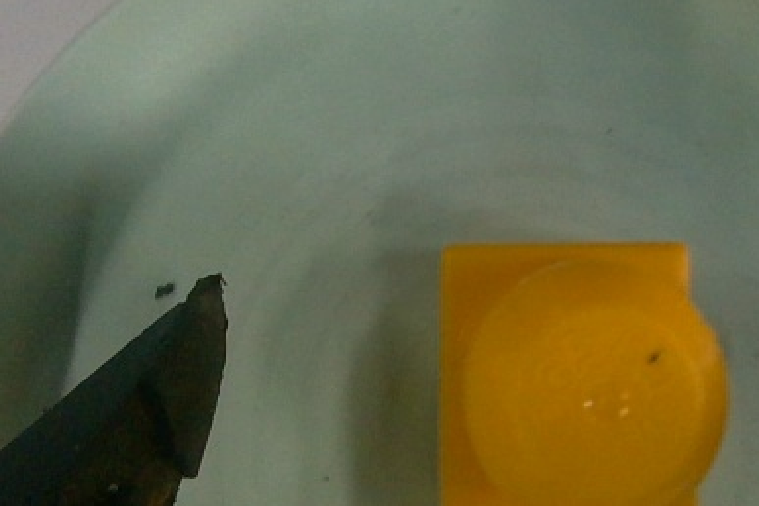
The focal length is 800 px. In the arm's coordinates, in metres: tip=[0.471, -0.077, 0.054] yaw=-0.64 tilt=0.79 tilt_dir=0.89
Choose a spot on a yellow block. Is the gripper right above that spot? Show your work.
Yellow block: at (583, 412)
Going straight down, the gripper lands at: (541, 335)
Error right in the picture ≈ 0.002 m
Error up in the picture ≈ -0.009 m
Picture right, in the arm's axes = (cos(yaw), sin(yaw)) = (cos(-0.64), sin(-0.64)) = (0.802, -0.597)
Picture up, in the arm's axes = (-sin(yaw), cos(yaw)) = (0.597, 0.802)
Move = error right × picture right + error up × picture up = 0.002 × (0.802, -0.597) + (-0.009) × (0.597, 0.802) = (-0.004, -0.008) m
Goal = tip + move = (0.471, -0.077) + (-0.004, -0.008) = (0.467, -0.085) m
Distance to move = √((-0.004)² + (-0.008)²) = 0.009 m
Lined up (within 0.02 m)? 0.009 < 0.02, so yes
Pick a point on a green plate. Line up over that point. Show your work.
Green plate: at (418, 0)
Going straight down, the gripper lands at: (541, 335)
Error right in the picture ≈ -0.015 m
Error up in the picture ≈ 0.056 m
Picture right, in the arm's axes = (cos(yaw), sin(yaw)) = (cos(-0.64), sin(-0.64)) = (0.802, -0.597)
Picture up, in the arm's axes = (-sin(yaw), cos(yaw)) = (0.597, 0.802)
Move = error right × picture right + error up × picture up = -0.015 × (0.802, -0.597) + 0.056 × (0.597, 0.802) = (0.021, 0.054) m
Goal = tip + move = (0.471, -0.077) + (0.021, 0.054) = (0.492, -0.023) m
Distance to move = √(0.021² + 0.054²) = 0.058 m
Already lined up (within 0.02 m)? 0.058 ≥ 0.02, so no
